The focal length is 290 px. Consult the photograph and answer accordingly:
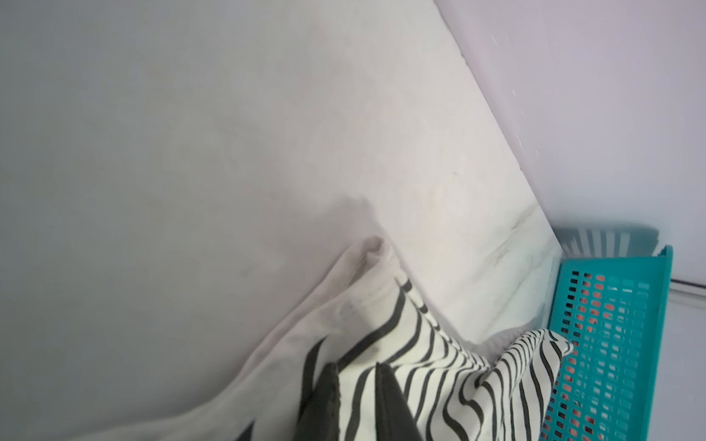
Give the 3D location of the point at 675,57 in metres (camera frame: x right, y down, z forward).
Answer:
(0.151, -0.072, 0.128)

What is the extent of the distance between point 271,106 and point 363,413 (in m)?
0.10

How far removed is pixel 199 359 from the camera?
0.07 m

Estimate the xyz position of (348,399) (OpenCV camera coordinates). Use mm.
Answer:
(-1, 56, 97)

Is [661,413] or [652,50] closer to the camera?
[652,50]

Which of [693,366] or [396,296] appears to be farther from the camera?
[693,366]

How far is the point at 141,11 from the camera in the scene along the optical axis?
53 millimetres

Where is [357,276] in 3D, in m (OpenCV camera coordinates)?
(0.001, 0.018, 0.097)

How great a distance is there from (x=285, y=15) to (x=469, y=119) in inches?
4.32

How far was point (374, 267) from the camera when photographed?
0.10 m

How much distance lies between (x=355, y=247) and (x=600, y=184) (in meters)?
0.29

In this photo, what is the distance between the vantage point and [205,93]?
0.203 ft

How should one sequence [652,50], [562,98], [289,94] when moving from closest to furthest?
[289,94], [652,50], [562,98]

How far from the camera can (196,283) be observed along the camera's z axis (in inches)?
2.58

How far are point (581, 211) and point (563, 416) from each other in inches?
9.52

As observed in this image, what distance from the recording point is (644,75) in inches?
5.59

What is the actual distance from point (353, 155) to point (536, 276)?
11.81 inches

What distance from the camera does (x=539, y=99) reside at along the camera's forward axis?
0.18 m

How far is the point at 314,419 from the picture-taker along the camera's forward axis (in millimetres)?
71

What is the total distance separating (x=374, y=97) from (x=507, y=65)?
115 millimetres

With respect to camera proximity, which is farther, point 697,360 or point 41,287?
point 697,360

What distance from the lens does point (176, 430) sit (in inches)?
2.51

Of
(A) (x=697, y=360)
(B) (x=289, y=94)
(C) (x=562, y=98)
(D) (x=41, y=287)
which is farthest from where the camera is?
(A) (x=697, y=360)
